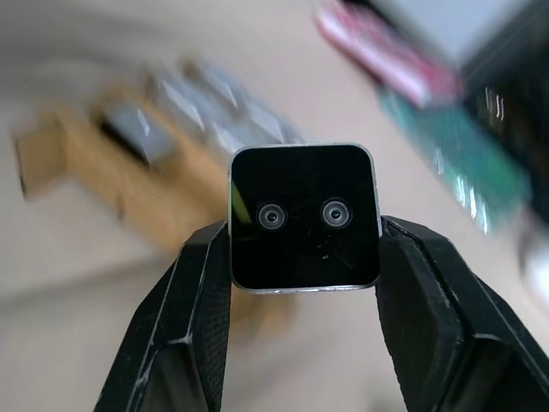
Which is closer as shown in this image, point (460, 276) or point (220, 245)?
point (460, 276)

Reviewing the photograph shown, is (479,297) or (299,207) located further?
(299,207)

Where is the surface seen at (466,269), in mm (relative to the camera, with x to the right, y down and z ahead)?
(40, 13, 67)

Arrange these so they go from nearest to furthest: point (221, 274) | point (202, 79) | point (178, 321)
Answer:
point (178, 321) → point (221, 274) → point (202, 79)

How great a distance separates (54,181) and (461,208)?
0.465 metres

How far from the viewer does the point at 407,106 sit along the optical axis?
486 millimetres

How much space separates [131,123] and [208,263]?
15.5 cm

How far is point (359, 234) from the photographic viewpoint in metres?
0.094

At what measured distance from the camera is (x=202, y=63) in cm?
26.2

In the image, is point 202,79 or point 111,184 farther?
point 202,79

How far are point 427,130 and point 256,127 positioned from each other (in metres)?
0.328

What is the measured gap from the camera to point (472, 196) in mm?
444

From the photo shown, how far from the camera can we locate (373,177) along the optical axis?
0.097m

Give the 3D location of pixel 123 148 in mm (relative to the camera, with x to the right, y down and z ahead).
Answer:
(-83, -32, 193)

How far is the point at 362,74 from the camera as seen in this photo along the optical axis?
53.3cm

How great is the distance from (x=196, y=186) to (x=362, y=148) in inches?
5.47

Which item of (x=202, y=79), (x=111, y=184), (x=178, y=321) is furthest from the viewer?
(x=202, y=79)

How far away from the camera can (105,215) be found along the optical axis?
208 millimetres

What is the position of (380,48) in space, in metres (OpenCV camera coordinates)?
(0.175, -0.244, 0.527)

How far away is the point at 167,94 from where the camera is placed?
224 mm

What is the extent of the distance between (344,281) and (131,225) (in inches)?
6.34

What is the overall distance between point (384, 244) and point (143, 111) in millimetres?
180

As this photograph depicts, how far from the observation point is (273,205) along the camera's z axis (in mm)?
97
